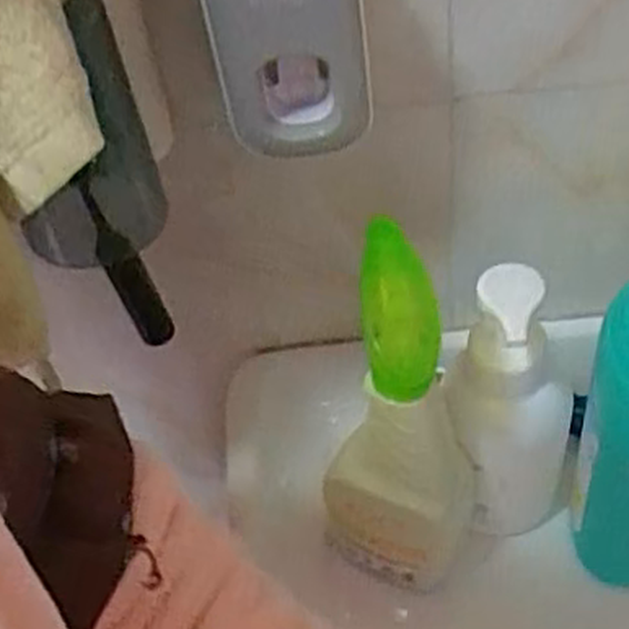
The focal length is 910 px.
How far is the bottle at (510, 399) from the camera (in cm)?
53.6
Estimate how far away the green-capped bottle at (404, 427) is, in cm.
50.7
